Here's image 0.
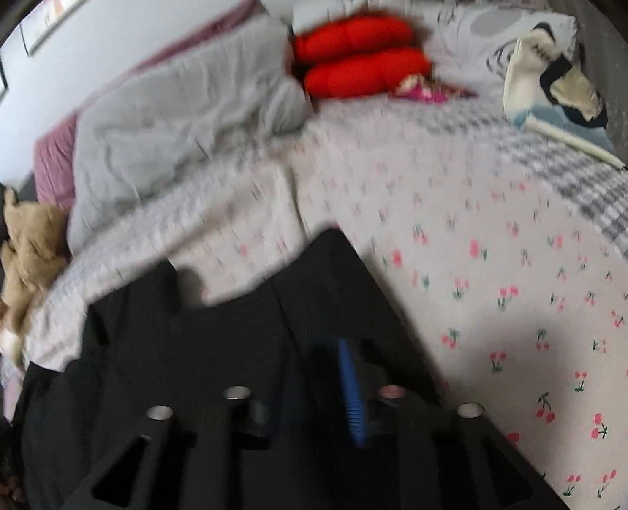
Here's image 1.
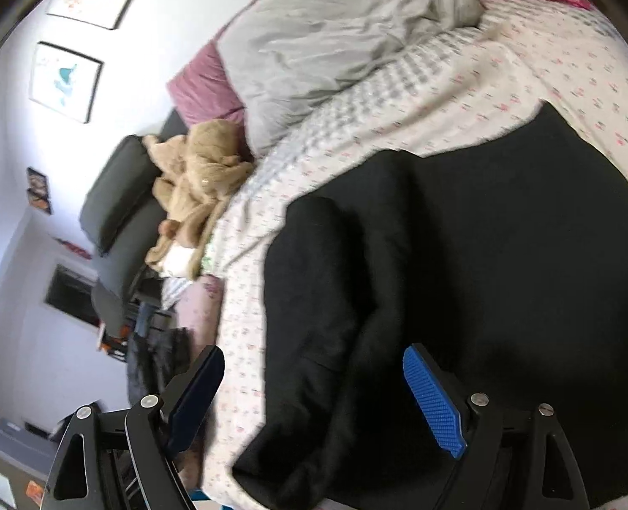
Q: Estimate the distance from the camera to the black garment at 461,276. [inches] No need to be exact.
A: 7 inches.
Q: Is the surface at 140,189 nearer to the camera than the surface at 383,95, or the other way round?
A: The surface at 383,95.
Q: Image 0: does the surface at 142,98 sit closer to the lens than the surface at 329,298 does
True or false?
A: False.
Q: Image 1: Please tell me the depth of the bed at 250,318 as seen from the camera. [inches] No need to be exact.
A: 17 inches.
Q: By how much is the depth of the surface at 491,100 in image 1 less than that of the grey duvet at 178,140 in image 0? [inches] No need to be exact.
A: 11 inches.
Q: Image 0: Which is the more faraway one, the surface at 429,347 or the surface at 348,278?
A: The surface at 348,278.
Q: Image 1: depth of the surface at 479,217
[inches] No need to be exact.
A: 8 inches.
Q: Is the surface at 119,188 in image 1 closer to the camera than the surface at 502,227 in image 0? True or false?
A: False.
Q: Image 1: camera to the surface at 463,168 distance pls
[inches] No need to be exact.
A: 9 inches.
